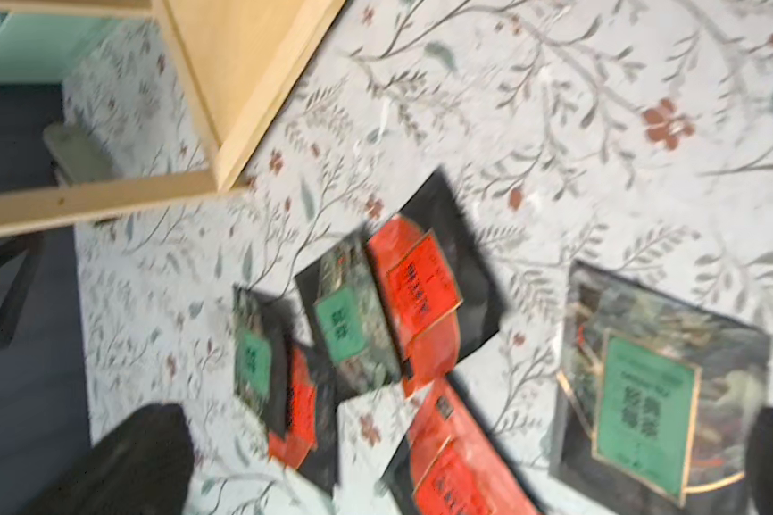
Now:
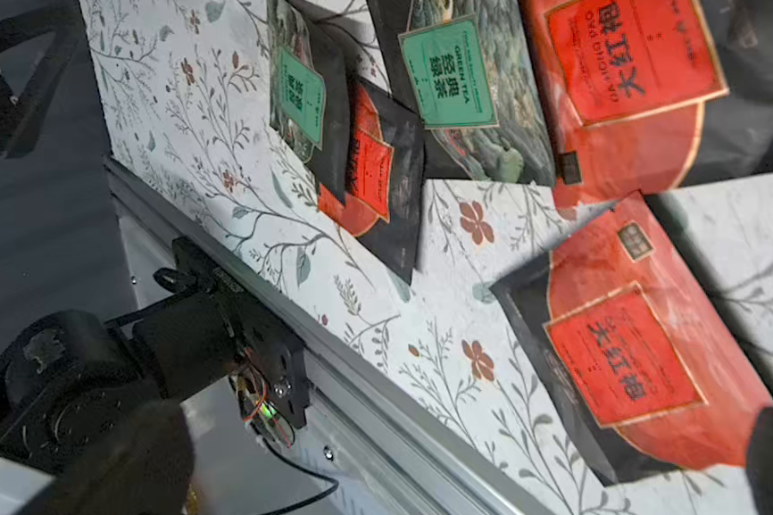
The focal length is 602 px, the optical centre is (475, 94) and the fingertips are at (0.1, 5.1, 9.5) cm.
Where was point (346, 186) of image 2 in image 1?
[286, 427]
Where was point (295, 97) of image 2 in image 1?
[251, 363]
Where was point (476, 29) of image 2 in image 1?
[351, 290]
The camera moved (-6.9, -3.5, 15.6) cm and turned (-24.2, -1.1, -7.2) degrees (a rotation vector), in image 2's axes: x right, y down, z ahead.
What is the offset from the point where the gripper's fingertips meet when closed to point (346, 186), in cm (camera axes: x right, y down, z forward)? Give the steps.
In image 1: (286, 427)
Lens distortion: small, but non-square pixels can throw off triangulation
Estimated depth: about 29.8 cm
Right of the camera: about -6.4 cm
Down from the camera: about 4.3 cm
From the fingertips = (right, down, depth) - fingertips = (-6.4, 4.3, 29.8) - (0.1, 5.1, 9.5) = (-6.5, -0.8, 20.3) cm
Between the fingers? no
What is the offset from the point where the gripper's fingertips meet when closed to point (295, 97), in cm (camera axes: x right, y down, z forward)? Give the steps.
In image 1: (251, 363)
Lens distortion: small, but non-square pixels can throw off triangulation
Estimated depth: about 30.6 cm
Right of the camera = (x - centre x) * depth / focal length = (295 - 475) * 30.6 / 602 = -9.1 cm
Down from the camera = (y - centre y) * depth / focal length = (97 - 94) * 30.6 / 602 = 0.2 cm
From the fingertips = (right, down, depth) - fingertips = (-9.1, 0.2, 30.6) - (0.1, 5.1, 9.5) = (-9.2, -4.9, 21.1) cm
Between the fingers? no
